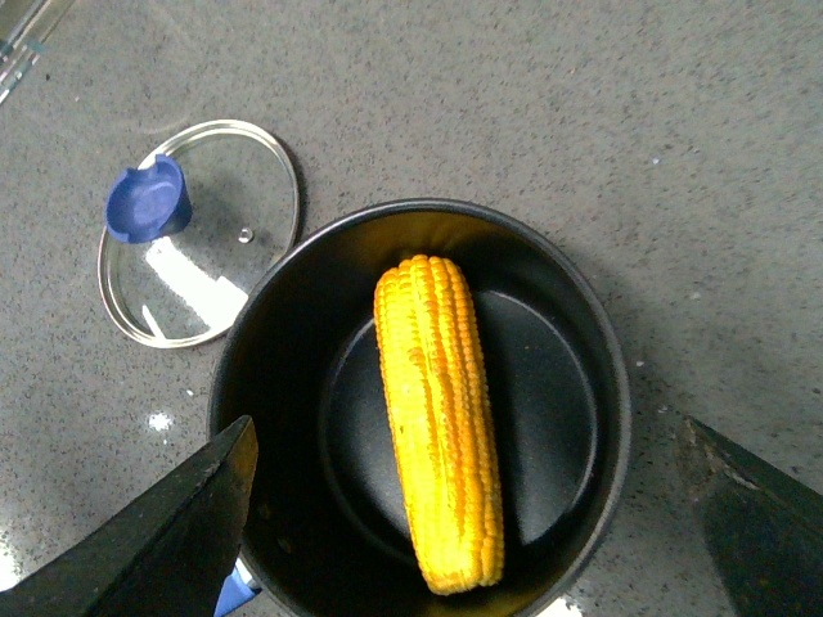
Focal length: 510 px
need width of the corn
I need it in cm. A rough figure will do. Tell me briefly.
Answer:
The corn is roughly 5cm across.
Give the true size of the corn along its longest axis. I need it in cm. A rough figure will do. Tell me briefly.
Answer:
The longest side of the corn is approximately 15cm.
